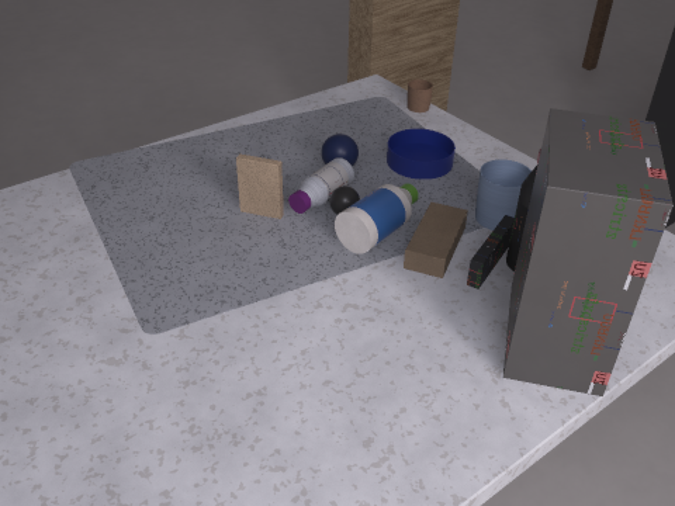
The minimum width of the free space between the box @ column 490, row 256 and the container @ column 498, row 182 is 0.014 m.
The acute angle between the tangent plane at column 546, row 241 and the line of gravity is 0°.
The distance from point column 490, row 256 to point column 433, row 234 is 0.083 m.
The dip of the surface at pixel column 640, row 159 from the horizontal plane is 0°.
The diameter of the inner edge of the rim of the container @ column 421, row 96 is 0.041 m.
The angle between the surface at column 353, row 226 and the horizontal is 90°.
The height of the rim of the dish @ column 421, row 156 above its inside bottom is 0.026 m.
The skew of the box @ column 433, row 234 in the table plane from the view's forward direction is 21°.
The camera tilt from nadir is 52°.
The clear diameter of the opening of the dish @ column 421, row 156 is 0.102 m.
